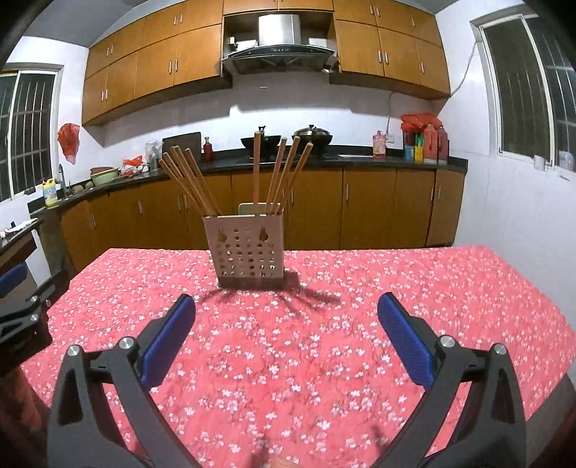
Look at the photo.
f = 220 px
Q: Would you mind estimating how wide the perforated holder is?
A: Best guess: 0.128 m.
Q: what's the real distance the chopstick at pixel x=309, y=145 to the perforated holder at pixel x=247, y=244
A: The distance is about 0.186 m.
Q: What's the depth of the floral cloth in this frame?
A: Its depth is about 0.231 m.
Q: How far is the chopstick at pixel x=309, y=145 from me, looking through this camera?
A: It's 0.275 m away.
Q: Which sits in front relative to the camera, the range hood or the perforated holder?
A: The perforated holder is the nearer one.
